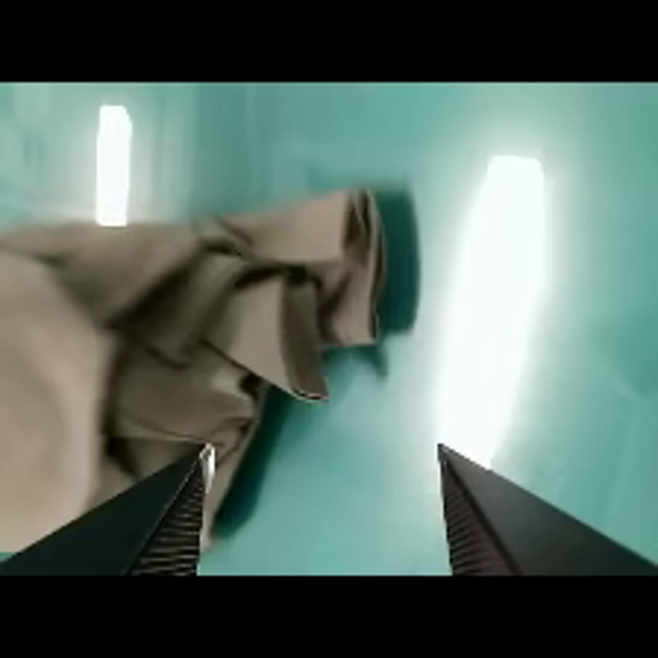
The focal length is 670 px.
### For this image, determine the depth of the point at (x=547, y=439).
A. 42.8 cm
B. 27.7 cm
B.

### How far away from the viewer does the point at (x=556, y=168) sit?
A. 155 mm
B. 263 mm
B.

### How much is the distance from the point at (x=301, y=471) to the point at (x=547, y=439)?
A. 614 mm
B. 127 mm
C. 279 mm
B.

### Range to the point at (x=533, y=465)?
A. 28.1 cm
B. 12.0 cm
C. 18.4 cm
A.

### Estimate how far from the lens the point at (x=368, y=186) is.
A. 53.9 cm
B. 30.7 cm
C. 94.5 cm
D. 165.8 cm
B.

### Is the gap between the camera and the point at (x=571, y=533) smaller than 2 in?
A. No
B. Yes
A.

